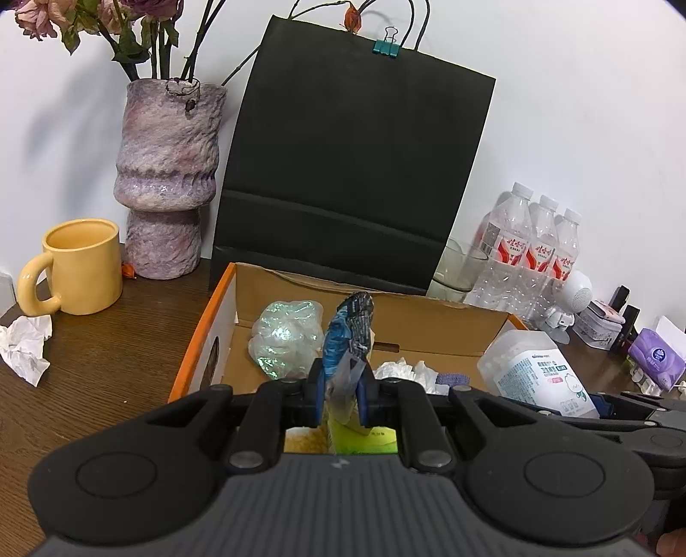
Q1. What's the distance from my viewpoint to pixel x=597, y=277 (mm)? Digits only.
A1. 535

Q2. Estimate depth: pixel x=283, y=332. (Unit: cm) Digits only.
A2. 26

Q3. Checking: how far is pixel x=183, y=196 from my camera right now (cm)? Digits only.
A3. 31

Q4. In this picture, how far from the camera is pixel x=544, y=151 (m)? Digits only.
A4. 0.41

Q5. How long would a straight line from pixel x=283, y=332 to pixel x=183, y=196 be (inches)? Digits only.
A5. 8

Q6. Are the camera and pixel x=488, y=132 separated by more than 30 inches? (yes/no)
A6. No

